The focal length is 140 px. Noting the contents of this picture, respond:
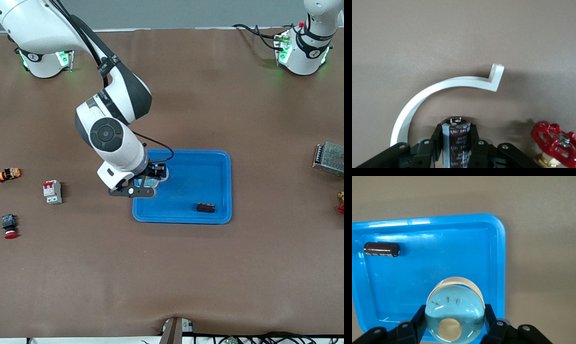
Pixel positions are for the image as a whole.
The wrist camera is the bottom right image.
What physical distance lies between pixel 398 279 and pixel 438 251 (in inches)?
4.73

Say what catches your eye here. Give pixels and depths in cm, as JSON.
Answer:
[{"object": "tray floor", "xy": [422, 281], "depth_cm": 30.2}, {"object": "pale blue bell", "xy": [455, 314], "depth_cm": 11.2}]

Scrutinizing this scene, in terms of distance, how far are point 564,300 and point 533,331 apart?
23.1 centimetres

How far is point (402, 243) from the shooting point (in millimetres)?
290

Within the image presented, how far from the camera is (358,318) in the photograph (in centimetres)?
31.3

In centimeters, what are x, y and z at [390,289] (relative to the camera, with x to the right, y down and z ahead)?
(-17.6, 7.0, 31.9)

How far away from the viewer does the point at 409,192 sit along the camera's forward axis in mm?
268

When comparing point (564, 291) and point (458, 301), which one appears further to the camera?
point (564, 291)

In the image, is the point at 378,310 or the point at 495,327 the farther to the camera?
the point at 378,310

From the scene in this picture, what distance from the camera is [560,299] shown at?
0.273 metres

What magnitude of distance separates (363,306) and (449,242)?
0.832 feet

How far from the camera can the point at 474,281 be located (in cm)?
28.4

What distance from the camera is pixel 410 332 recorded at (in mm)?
101

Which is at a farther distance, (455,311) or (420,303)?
(420,303)

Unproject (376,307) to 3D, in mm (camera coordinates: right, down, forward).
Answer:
(-219, 116, 335)

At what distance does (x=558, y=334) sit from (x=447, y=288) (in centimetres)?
30.3

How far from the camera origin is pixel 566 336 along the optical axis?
287 mm

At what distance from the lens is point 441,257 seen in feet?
0.931
